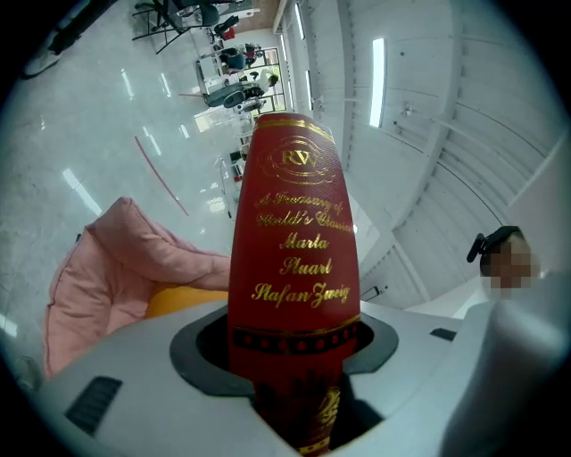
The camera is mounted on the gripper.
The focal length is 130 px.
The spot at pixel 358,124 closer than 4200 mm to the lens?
yes
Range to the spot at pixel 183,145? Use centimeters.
approx. 128.2 cm
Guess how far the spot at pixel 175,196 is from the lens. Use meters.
approx. 1.121 m
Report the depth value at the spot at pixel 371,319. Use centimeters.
approx. 6.2 cm
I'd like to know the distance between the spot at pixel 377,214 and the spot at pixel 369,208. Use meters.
approx. 0.202 m
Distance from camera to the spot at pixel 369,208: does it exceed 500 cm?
no
